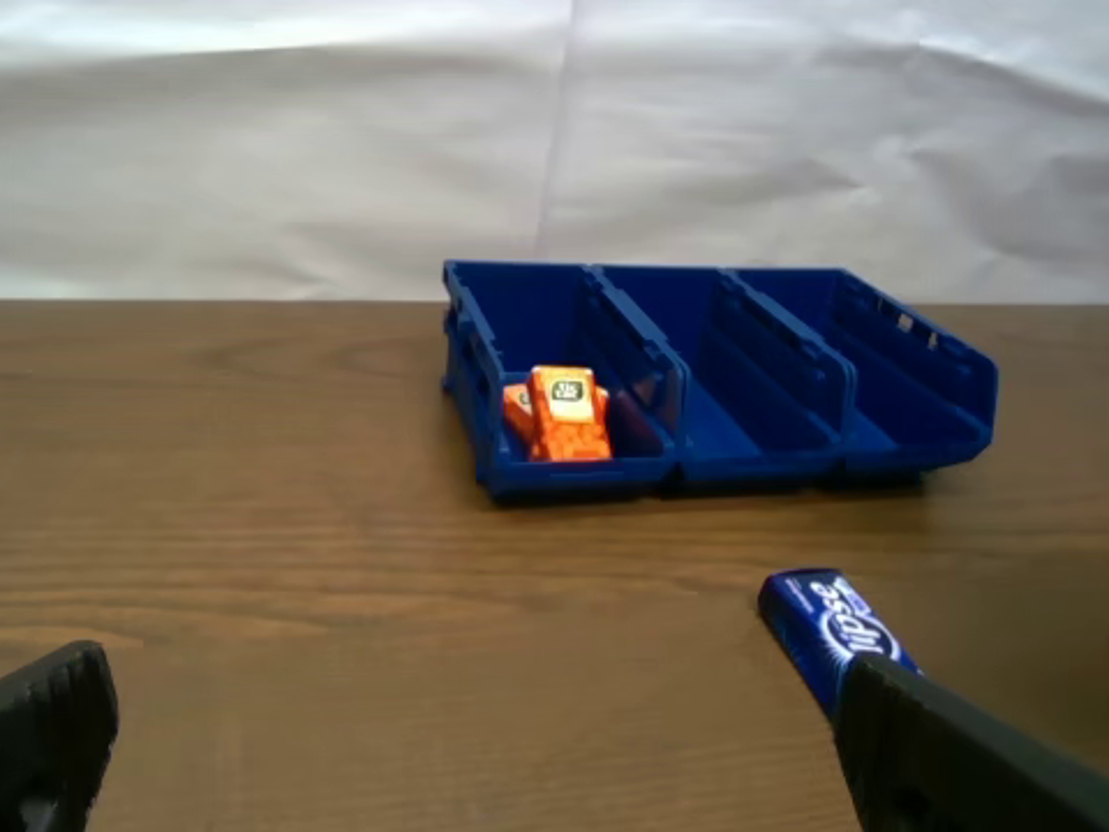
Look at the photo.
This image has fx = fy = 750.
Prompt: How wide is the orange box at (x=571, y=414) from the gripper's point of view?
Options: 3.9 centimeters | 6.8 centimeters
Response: 3.9 centimeters

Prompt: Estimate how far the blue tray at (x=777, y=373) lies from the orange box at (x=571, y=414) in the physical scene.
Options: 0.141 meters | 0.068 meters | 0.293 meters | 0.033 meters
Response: 0.141 meters

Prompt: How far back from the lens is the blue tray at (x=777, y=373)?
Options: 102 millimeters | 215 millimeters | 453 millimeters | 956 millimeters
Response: 453 millimeters

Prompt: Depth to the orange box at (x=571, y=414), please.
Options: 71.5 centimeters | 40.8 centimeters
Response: 40.8 centimeters

